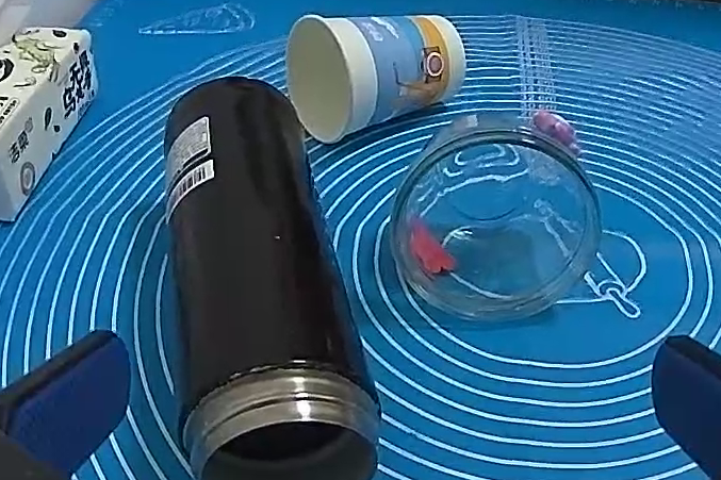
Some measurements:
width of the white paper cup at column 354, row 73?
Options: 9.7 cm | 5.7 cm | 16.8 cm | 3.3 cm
5.7 cm

